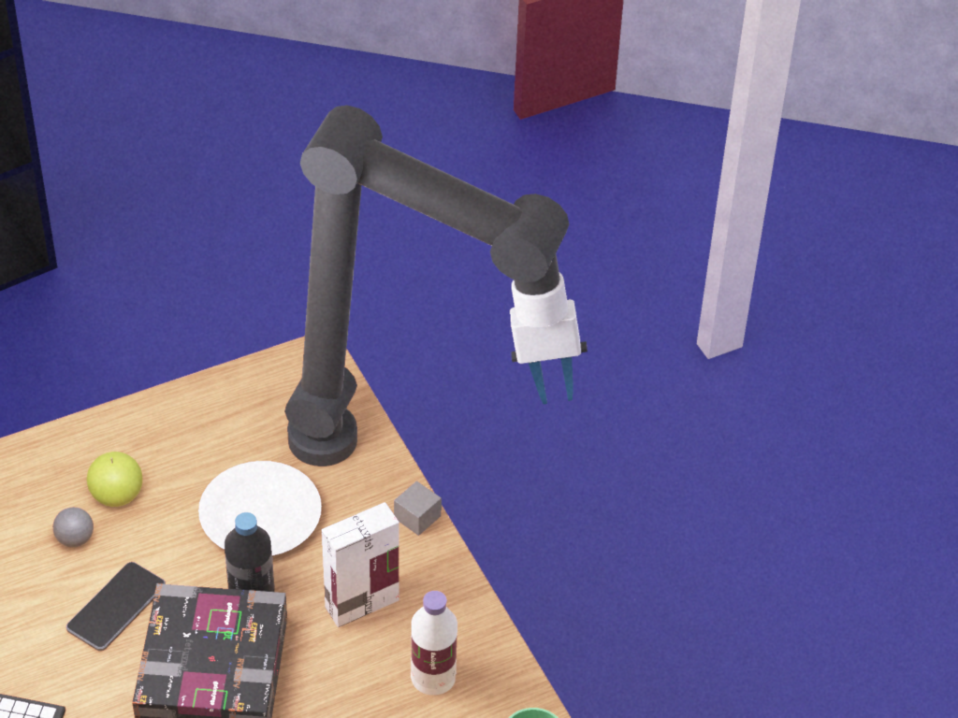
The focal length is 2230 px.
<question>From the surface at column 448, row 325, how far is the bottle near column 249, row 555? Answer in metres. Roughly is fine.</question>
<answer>1.6</answer>
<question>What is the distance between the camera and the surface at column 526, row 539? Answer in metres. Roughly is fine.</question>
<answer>4.2</answer>
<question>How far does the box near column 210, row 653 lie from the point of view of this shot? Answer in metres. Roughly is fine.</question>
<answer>3.0</answer>
